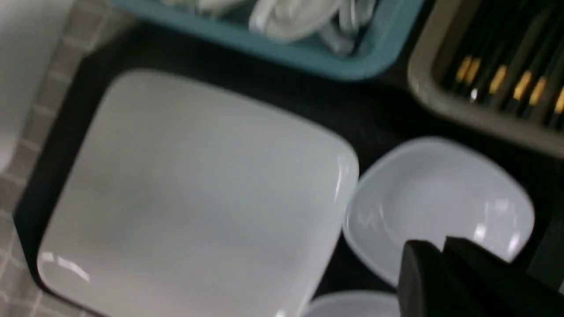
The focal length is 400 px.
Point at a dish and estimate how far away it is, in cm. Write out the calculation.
Pixel: (436, 194)
Edges: (343, 226), (522, 187)
Size in the image = sqrt((522 - 343)^2 + (226 - 187)^2) = 183 px
Actual size ≈ 13.5 cm
Distance = focal length * actual size / size in the image = 400 * 13.5 / 183 = 29.5 cm
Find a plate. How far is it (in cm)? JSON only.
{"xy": [198, 189], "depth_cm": 34.9}
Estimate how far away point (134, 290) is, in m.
0.356
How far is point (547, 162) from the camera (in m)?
0.309
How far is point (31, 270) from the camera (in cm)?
36.4
